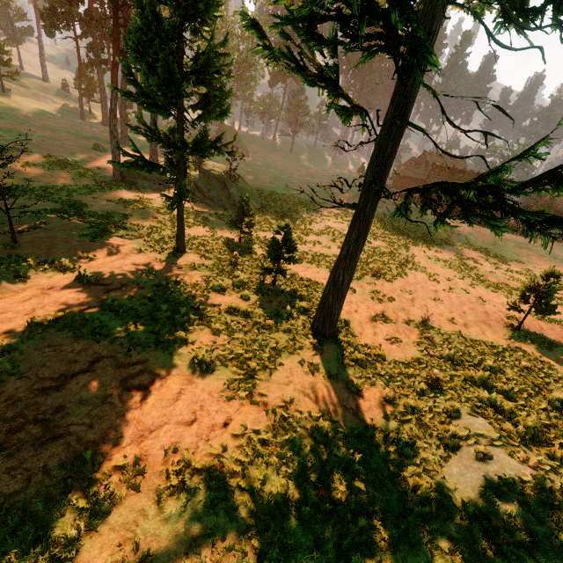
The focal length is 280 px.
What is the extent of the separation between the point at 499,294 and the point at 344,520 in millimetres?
20589

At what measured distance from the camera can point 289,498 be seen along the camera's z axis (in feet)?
18.5

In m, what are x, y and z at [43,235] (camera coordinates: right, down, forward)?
(-11.53, -2.24, 13.64)

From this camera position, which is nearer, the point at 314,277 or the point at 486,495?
the point at 486,495

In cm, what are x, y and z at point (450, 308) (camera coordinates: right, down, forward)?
(988, 157, 1642)

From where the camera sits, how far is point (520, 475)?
6289 mm

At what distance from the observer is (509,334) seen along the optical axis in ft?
47.0

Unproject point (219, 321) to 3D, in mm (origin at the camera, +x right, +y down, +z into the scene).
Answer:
(-2329, 1503, 10570)

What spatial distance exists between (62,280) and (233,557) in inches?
431

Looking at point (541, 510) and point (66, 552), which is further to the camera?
point (541, 510)

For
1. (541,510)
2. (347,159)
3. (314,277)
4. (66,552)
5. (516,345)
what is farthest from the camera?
(347,159)

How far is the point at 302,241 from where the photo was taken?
78.2 ft

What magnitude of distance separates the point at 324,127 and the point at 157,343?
258 feet

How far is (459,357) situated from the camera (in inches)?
466

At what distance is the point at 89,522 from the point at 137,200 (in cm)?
2483

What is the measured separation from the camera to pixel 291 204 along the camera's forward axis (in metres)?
33.9

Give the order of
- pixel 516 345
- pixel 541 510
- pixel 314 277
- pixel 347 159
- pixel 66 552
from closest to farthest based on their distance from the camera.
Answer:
pixel 66 552 → pixel 541 510 → pixel 516 345 → pixel 314 277 → pixel 347 159

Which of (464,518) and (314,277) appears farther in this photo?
(314,277)

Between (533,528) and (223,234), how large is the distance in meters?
21.3

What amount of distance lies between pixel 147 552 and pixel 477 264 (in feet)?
98.4

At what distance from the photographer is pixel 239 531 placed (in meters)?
4.96

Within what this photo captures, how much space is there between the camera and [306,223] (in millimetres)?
28953

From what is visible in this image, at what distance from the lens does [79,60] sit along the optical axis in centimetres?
4588
